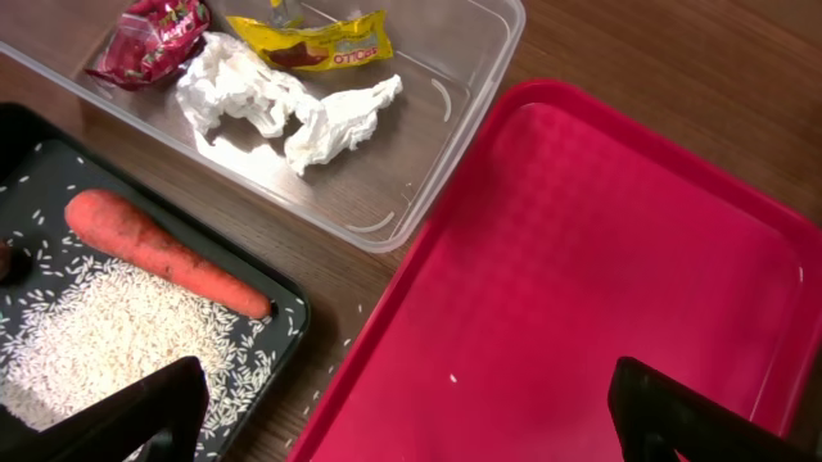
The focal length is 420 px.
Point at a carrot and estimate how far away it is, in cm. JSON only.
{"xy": [109, 223], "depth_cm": 27.6}
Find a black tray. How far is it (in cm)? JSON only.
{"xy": [44, 155], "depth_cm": 31.5}
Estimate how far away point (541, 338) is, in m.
0.313
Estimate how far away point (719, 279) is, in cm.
33.1
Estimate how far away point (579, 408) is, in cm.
30.4
